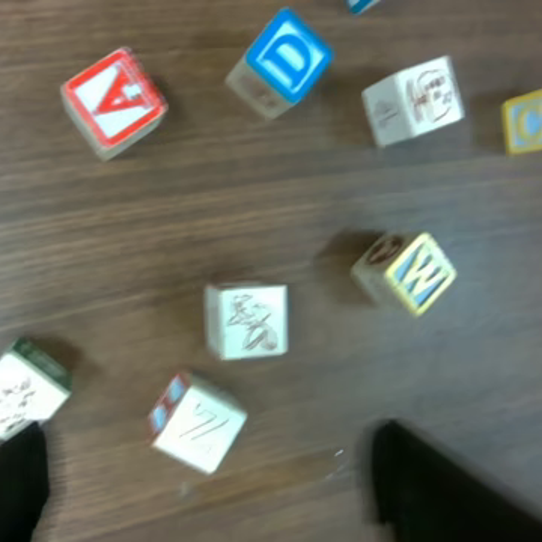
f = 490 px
Given that the whitish ladybug cube seen at (115, 103) won't move, must the blue-faced cube seen at (274, 74) go left or right to reach it? Return JSON. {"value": "left"}
In the photo, which way is toward the blue-faced cube seen at (274, 74) for the gripper, vertically speaking? Return JSON. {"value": "up"}
